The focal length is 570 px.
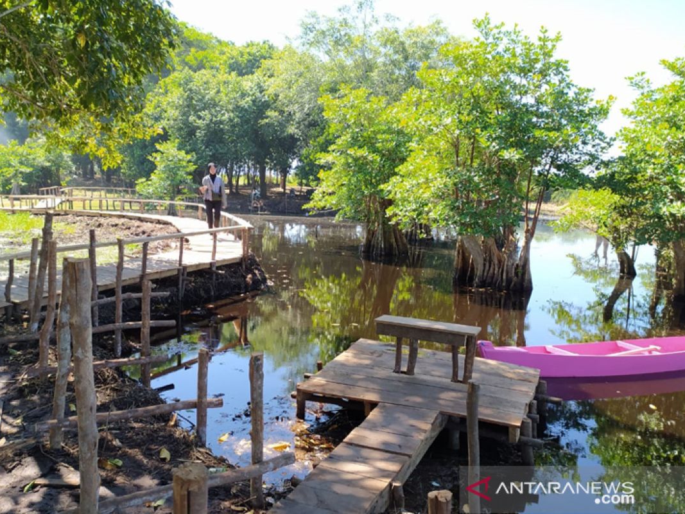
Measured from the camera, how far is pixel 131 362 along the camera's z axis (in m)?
7.67

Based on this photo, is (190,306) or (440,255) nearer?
(190,306)

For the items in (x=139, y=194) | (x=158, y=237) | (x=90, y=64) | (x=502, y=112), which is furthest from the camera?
(x=139, y=194)

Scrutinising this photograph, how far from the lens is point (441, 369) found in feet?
28.4

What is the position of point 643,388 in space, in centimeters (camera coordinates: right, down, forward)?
(533, 233, 1009)

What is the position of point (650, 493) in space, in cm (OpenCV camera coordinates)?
(368, 282, 682)

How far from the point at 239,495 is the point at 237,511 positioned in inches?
10.4

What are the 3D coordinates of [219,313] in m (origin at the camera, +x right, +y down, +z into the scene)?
(-3.07, 1.40, 14.18)

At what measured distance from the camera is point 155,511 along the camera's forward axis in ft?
15.9

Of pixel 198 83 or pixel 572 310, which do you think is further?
pixel 198 83

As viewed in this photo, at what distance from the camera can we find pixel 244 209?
4069cm

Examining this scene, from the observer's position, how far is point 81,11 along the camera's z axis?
8.37m

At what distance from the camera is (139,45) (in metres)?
9.40

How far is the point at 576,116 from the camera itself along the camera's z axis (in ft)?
50.5

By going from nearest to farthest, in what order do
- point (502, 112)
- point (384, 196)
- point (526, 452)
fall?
1. point (526, 452)
2. point (502, 112)
3. point (384, 196)

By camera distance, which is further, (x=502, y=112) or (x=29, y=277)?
(x=502, y=112)

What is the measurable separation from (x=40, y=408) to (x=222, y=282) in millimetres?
9183

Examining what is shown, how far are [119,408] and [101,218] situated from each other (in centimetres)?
2047

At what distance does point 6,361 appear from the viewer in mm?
7780

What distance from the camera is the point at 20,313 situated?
976 centimetres

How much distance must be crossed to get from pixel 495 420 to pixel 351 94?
17.7 m

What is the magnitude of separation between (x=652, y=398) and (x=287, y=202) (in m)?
33.6

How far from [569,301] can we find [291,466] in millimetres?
13048
